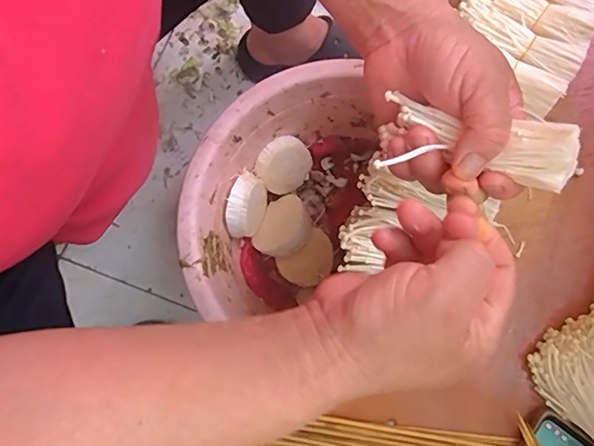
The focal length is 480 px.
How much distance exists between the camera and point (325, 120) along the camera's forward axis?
68.1cm

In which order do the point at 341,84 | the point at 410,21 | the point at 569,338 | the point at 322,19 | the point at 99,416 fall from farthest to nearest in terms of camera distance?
1. the point at 322,19
2. the point at 341,84
3. the point at 569,338
4. the point at 410,21
5. the point at 99,416

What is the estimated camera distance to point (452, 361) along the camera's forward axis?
208 millimetres

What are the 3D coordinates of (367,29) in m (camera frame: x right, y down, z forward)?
(0.042, -0.114, 0.277)

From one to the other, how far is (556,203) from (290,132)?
367 millimetres

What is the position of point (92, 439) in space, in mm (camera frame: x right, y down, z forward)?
(-79, 85, 203)

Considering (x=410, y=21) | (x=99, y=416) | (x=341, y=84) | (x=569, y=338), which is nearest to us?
(x=99, y=416)

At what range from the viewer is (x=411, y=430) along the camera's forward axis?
0.409 m

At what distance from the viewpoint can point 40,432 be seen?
20.0 cm

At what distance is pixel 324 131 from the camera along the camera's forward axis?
2.304 ft

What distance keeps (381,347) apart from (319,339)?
29mm

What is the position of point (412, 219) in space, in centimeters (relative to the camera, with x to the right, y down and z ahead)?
(5.9, -0.2, 24.2)

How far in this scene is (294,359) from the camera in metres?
0.219

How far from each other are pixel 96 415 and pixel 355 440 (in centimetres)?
26.4

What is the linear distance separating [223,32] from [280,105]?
0.843 ft

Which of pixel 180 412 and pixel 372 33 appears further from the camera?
pixel 372 33

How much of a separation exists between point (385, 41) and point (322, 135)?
0.441 m

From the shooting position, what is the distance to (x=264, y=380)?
0.706ft

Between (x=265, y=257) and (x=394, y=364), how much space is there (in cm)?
49.2

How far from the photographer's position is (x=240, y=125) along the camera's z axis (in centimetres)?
60.3

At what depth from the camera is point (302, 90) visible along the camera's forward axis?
60.5 centimetres

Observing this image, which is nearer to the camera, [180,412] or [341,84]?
[180,412]

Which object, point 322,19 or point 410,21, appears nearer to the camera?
point 410,21
